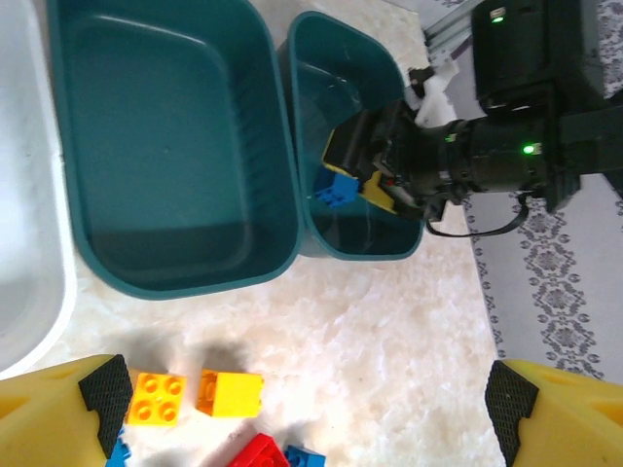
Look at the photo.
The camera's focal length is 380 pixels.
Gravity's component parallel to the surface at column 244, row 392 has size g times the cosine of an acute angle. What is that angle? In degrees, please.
~88°
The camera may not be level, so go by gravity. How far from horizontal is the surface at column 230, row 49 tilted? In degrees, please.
~81°
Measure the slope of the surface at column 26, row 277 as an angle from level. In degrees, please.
~9°
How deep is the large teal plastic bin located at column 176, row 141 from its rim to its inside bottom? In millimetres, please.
~63mm
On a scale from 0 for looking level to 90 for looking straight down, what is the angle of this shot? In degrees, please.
~50°
